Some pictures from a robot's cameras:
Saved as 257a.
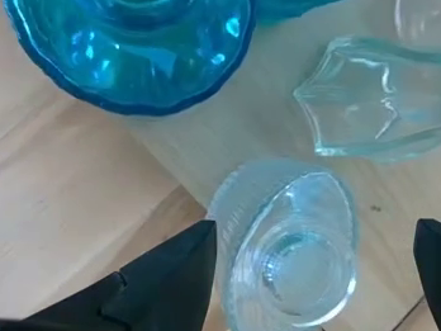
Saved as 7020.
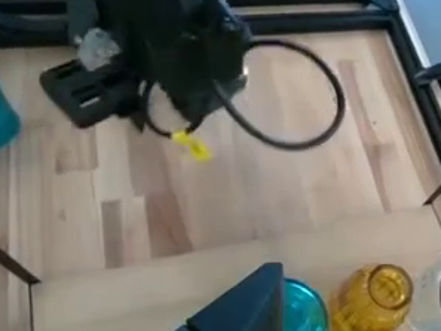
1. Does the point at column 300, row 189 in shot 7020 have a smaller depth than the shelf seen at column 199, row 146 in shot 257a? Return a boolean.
false
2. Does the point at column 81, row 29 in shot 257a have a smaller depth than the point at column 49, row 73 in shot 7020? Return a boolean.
true
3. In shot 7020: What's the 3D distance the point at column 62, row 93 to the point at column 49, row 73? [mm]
27
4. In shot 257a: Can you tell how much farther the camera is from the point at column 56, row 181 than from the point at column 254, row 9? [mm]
121
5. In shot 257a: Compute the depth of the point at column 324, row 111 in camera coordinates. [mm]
208
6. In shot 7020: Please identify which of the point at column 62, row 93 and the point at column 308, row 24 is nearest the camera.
point at column 62, row 93
